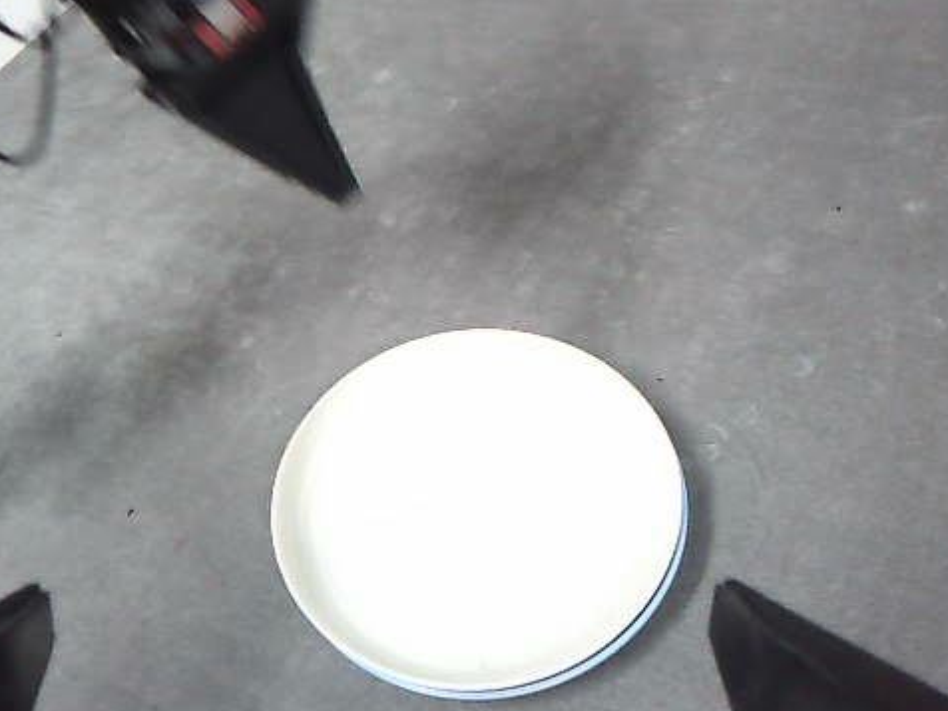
Swiping the thin blue crescent toward the gripper: right or left, from the camera's view?
left

If a conveyor moved the thin blue crescent sideways until it reached the gripper, would it carry the thin blue crescent right or left in the camera image?
left

